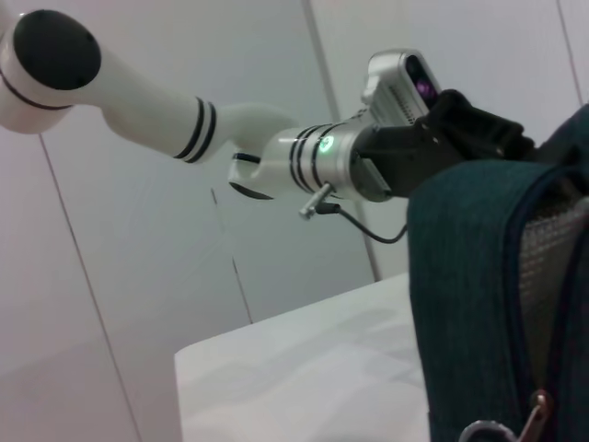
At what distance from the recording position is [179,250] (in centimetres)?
148.1

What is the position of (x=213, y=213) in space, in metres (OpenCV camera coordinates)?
(-0.231, -0.025, 1.479)

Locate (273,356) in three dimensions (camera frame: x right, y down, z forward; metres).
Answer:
(-0.029, 0.143, 0.595)

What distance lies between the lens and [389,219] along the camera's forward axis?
54.08 inches

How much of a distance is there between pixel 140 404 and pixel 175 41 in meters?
0.954

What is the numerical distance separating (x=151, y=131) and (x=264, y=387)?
0.258 m

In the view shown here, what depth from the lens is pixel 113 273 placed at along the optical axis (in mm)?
1463

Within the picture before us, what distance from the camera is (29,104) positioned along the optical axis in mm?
411

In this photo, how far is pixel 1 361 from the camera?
1.445 m

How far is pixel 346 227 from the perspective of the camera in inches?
60.04

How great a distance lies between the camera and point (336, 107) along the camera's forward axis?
146.0 centimetres

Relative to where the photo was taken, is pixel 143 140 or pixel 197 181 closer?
pixel 143 140

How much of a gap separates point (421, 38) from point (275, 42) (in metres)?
0.534

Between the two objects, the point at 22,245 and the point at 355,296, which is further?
the point at 22,245

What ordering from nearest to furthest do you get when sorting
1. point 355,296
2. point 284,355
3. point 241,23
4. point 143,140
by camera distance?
point 143,140 → point 284,355 → point 355,296 → point 241,23

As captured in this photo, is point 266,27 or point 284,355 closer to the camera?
point 284,355

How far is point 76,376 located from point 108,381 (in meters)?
0.081

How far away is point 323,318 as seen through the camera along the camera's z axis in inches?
26.80

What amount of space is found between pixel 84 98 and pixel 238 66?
3.486 feet

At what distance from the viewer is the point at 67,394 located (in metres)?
1.479

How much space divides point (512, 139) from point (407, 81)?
130 millimetres

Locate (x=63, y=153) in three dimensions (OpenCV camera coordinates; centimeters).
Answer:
(-59.7, -17.5, 141.7)

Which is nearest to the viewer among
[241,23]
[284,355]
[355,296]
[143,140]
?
[143,140]
